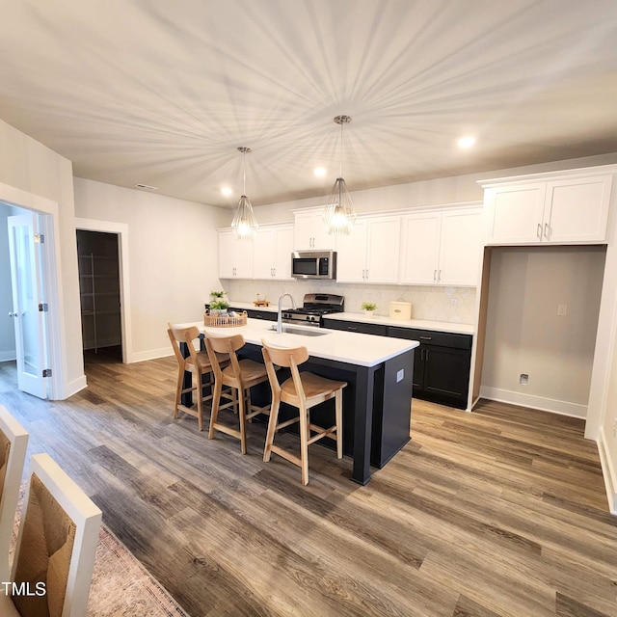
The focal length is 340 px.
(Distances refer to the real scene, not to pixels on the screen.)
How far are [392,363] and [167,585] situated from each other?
1.92 m

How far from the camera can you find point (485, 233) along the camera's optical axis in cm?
372

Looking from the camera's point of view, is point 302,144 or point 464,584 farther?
point 302,144

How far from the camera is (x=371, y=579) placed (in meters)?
1.75

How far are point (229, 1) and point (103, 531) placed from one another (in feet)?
9.57

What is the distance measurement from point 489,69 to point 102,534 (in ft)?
11.8

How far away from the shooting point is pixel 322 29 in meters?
1.79

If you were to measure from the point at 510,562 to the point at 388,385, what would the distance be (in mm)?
1216

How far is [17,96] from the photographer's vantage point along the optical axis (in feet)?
8.38

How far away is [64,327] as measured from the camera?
160 inches

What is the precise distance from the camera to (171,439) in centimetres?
315

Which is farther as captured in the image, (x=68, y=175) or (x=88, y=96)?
(x=68, y=175)

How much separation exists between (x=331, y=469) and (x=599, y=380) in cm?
273

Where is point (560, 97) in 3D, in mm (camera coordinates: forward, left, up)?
(2379, -1746, 1459)

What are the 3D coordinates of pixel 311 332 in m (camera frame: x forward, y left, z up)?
(3.58, -0.04, -0.25)

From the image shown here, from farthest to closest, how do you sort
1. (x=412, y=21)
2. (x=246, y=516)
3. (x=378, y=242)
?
(x=378, y=242) > (x=246, y=516) > (x=412, y=21)

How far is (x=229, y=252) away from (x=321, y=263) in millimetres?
2307

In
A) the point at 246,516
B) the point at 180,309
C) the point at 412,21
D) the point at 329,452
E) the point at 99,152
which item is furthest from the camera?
the point at 180,309

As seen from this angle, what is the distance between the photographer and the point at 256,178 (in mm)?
4676

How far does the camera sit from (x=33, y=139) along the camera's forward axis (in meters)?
3.41

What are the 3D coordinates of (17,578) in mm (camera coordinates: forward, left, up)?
(995, 842, -783)

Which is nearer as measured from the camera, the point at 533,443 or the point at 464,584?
the point at 464,584

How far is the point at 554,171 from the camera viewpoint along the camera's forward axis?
3629 mm
